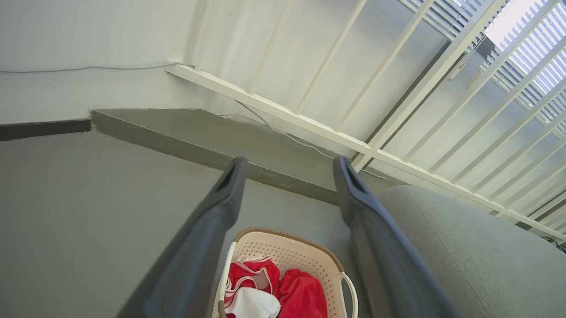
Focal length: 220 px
<question>what is distance of the point at [224, 32] to the camera
[centimeters]</question>
<answer>74.6 centimeters</answer>
<question>Depth of the point at [68, 160] from the viewer, in centimeters?</question>
<answer>55.4 centimeters</answer>
<question>I'd like to know which is nearer the camera: the point at [219, 145] or the point at [44, 53].</question>
<answer>The point at [44, 53]</answer>
